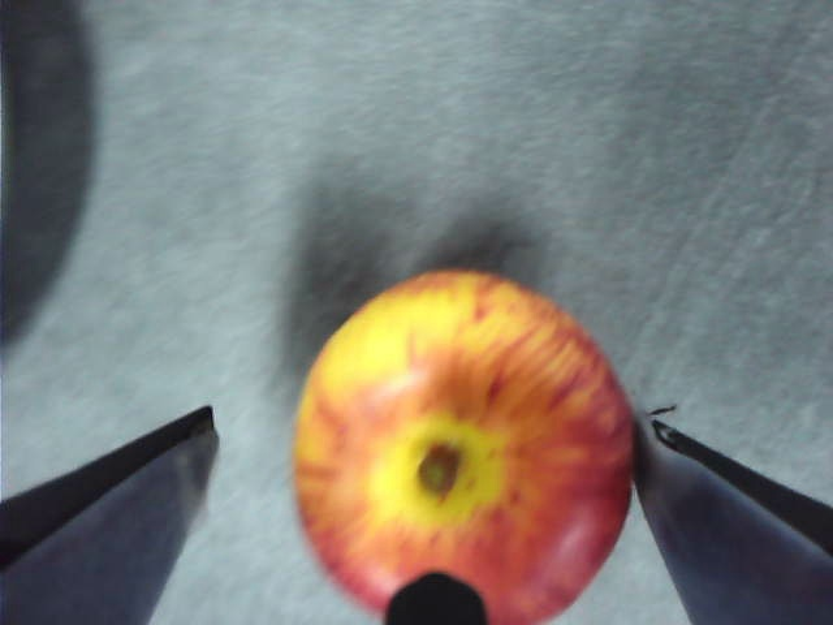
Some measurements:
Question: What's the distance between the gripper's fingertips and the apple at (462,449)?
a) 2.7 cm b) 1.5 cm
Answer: a

